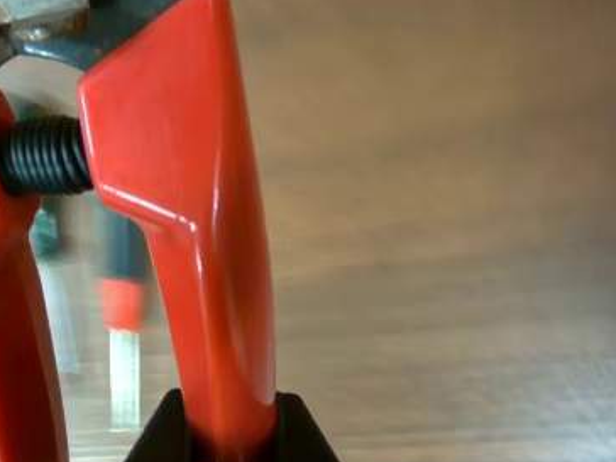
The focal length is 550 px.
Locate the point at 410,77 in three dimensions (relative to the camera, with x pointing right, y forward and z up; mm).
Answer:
(40, 224, 61)

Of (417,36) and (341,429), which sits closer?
(417,36)

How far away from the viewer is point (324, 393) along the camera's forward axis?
241mm

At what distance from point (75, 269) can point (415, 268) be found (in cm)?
14.8

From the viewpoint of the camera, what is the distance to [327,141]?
22.8cm

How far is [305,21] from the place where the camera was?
22.1 cm

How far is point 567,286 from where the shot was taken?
0.233 m

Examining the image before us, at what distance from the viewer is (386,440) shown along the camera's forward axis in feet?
0.798

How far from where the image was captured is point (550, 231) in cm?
23.0

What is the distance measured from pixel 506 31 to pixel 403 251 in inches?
3.70

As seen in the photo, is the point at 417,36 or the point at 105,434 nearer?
the point at 417,36

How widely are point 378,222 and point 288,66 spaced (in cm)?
7.4

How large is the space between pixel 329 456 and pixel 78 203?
0.645ft

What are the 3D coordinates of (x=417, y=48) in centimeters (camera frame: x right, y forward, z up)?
(4.2, 22.2, 7.2)

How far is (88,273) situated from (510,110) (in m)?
0.189

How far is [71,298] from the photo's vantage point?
23.8 cm

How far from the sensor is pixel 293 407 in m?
0.084

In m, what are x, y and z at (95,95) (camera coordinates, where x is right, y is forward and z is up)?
(-0.024, 0.060, 0.016)

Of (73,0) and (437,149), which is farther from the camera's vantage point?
(437,149)

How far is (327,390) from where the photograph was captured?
0.791 ft

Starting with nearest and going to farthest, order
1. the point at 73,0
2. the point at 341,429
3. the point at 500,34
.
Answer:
the point at 73,0, the point at 500,34, the point at 341,429

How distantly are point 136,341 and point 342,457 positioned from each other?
10.4 centimetres

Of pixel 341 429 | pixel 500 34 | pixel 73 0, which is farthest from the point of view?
pixel 341 429
